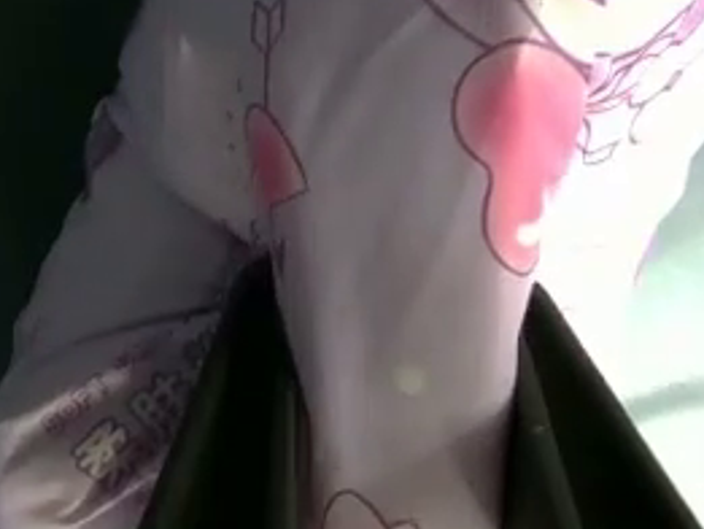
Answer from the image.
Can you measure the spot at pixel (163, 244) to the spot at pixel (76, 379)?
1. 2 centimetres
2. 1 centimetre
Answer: 1
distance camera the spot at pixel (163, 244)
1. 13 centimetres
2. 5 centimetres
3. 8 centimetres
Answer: 1
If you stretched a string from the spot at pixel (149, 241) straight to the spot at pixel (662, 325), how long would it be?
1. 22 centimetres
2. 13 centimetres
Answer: 2
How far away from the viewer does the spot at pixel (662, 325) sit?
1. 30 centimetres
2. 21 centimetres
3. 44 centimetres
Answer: 2
